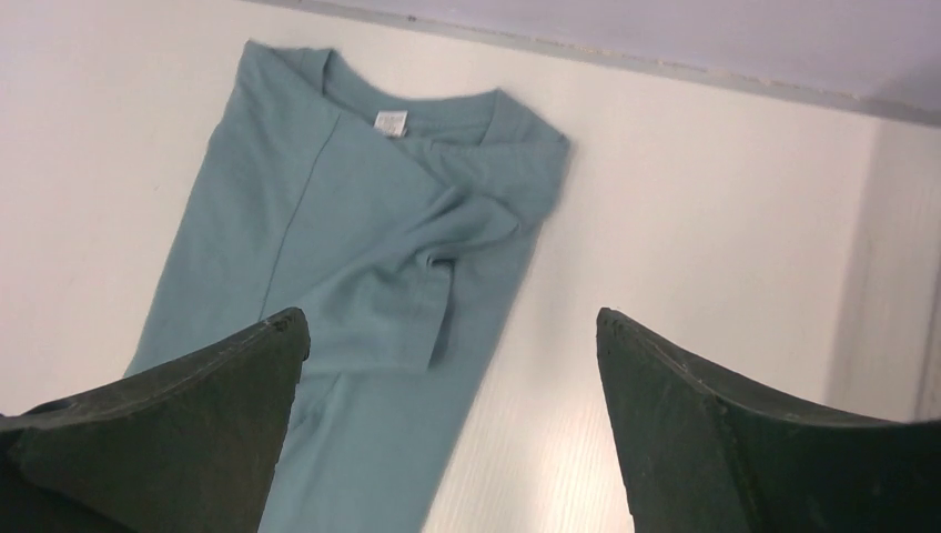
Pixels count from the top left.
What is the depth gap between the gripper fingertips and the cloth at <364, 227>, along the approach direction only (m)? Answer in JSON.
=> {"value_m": 0.171}
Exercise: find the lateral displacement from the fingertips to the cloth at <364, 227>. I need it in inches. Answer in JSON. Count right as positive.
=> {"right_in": -2.8}
